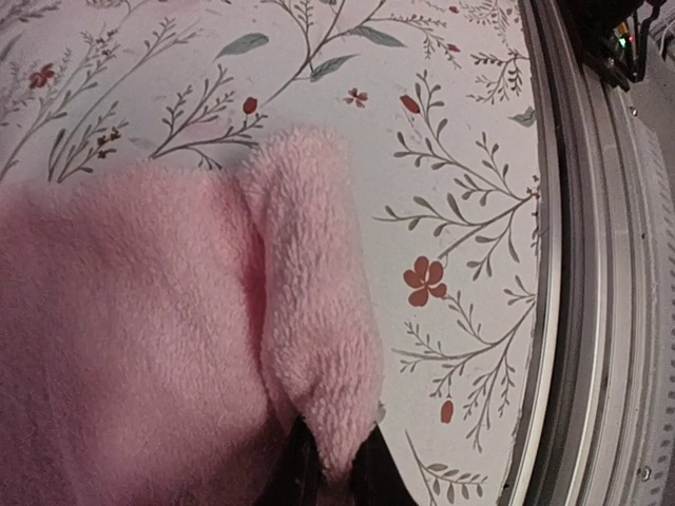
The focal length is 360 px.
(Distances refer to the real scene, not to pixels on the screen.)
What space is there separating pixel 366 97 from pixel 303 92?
28 mm

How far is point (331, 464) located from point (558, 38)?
33.1 centimetres

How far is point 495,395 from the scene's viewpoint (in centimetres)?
12.4

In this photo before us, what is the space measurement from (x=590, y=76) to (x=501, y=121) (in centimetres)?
15.0

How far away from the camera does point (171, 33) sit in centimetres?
13.0

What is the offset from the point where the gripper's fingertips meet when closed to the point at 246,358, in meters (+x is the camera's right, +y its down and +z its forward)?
(-0.025, -0.020, 0.003)

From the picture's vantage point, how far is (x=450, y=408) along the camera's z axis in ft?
0.387

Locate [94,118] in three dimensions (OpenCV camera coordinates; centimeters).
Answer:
(-9.3, -5.0, 11.2)

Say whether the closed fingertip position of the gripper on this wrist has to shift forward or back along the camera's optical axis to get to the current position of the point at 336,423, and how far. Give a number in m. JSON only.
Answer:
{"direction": "back", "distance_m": 0.017}

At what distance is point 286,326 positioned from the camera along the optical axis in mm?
88

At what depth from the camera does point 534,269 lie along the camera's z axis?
0.473 ft

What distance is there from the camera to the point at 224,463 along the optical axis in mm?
89

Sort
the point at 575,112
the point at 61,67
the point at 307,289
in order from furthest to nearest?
the point at 575,112 > the point at 61,67 > the point at 307,289

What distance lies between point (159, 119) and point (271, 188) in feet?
0.198

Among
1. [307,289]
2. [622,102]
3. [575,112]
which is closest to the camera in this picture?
[307,289]

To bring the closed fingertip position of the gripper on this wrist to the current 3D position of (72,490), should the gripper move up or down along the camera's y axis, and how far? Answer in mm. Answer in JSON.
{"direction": "down", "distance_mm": 26}

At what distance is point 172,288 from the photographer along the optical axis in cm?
9.6

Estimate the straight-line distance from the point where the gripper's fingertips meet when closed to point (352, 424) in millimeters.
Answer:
20

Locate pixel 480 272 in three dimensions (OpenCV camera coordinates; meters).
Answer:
(0.059, 0.010, 0.136)

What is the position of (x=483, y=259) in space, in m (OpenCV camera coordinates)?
(0.061, 0.005, 0.138)

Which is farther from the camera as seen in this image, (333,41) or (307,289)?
(333,41)

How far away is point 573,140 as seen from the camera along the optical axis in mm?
191

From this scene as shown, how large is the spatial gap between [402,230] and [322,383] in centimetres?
6.9

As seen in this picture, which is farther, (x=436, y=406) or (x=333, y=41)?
(x=333, y=41)

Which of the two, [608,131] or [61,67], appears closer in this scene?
[61,67]

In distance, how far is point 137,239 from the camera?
0.096 metres

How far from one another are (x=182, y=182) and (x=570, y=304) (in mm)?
191
